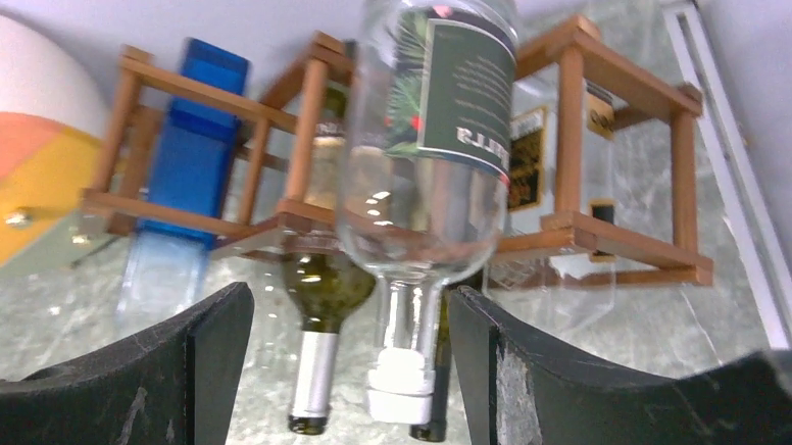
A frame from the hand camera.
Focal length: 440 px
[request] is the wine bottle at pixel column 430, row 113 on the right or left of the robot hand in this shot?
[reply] Right
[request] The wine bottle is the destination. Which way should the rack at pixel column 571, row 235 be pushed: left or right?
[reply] Left
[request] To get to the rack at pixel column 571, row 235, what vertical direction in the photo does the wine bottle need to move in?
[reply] Down
